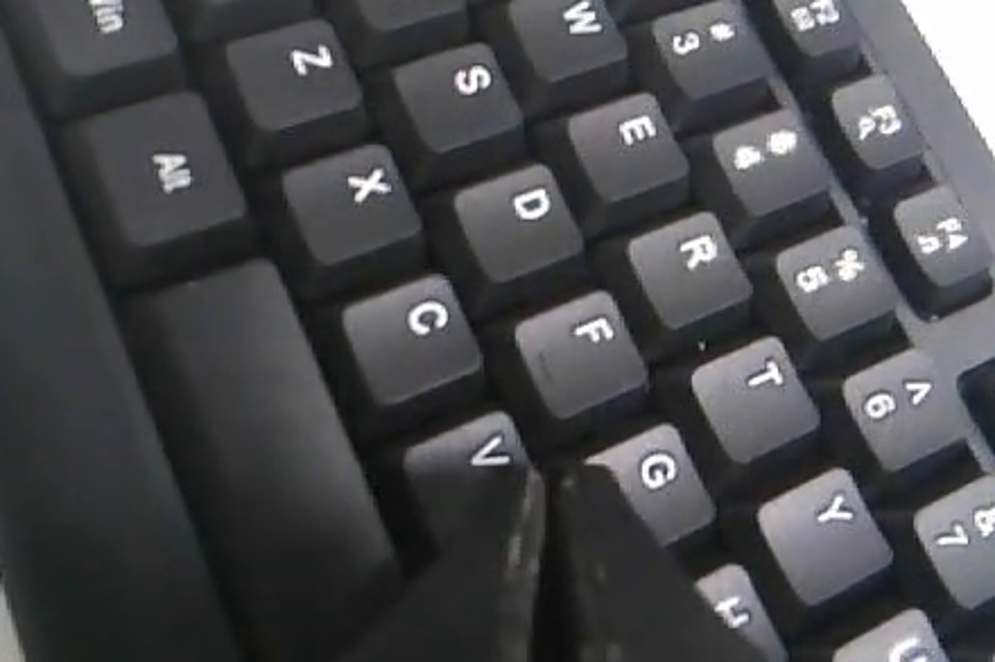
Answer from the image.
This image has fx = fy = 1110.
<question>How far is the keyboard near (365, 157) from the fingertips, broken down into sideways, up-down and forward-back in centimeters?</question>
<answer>Left: 2.2 cm; up: 4.0 cm; forward: 3.8 cm.</answer>
